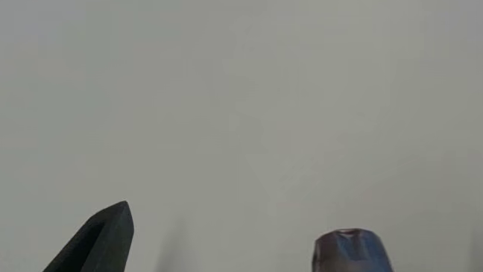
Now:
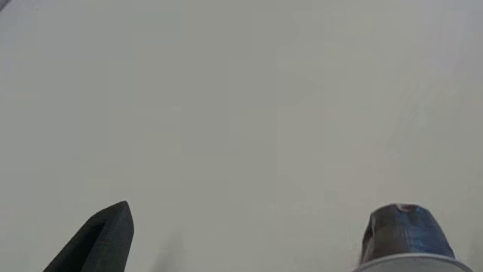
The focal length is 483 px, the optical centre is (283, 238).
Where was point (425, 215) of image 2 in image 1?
[372, 240]
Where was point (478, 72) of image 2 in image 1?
[424, 51]
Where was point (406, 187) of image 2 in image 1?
[356, 190]
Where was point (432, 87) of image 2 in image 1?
[377, 74]
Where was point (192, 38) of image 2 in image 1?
[120, 44]
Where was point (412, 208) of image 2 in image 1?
[356, 233]
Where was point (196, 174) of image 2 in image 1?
[141, 200]
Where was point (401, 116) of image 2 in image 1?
[346, 111]
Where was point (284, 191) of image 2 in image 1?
[232, 209]
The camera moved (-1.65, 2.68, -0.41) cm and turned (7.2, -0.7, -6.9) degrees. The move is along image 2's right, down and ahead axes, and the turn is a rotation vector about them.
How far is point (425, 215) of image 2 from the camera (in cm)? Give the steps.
Match in image 1: (372, 240)
Lens distortion: small
Without the rotation = (372, 240) rotated by (-7.2, 0.7, 6.9) degrees = (374, 312)
Parallax in y = 312 - 215 = 97 px
Pixels from centre = 312 - 238 = 74 px
Depth = (focal length * move down - pixels from centre * move ahead) / parallax = (483 * 2.68 - 74 * (-0.41)) / 97 = (1294.44 - (-30.34)) / 97 = 1324.78 / 97 = 13.7 cm
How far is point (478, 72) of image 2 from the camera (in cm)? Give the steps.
Match in image 1: (424, 51)
Lens distortion: small
Without the rotation = (424, 51) rotated by (-7.2, 0.7, 6.9) degrees = (442, 135)
Parallax in y = 135 - 72 = 63 px
Pixels from centre = 135 - 238 = -103 px
Depth = (focal length * move down - pixels from centre * move ahead) / parallax = (483 * 2.68 - (-103) * (-0.41)) / 63 = (1294.44 - 42.23) / 63 = 1252.21 / 63 = 19.9 cm
